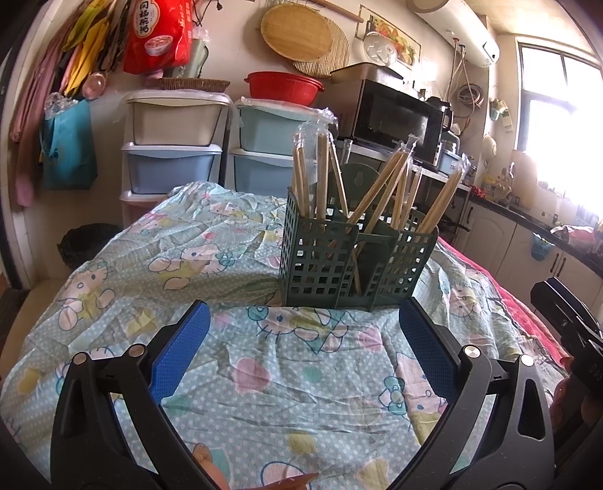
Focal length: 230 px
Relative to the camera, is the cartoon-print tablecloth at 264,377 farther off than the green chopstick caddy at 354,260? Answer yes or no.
No.
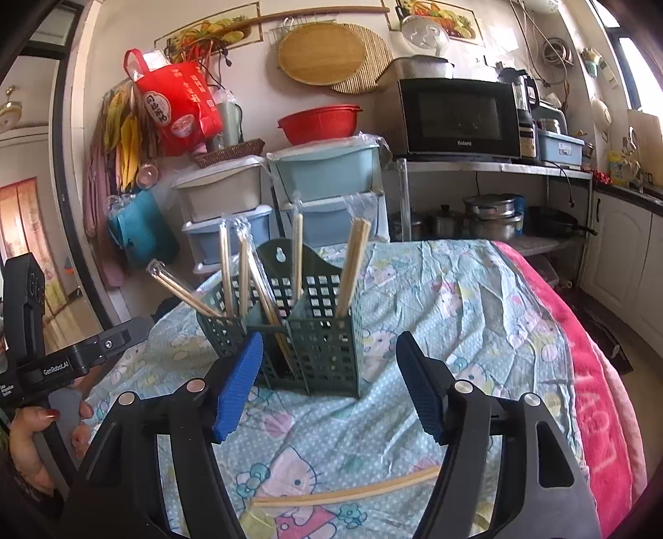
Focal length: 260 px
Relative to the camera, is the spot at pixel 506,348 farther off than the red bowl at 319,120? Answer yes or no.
No.
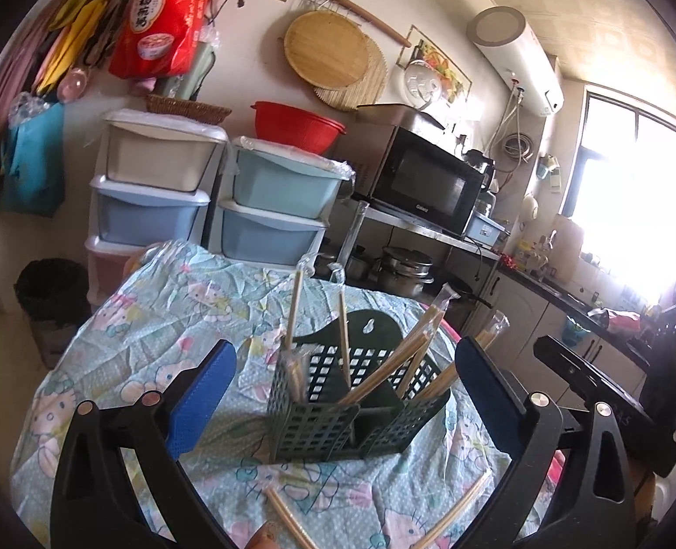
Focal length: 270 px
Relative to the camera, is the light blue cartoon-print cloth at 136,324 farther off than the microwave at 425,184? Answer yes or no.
No.
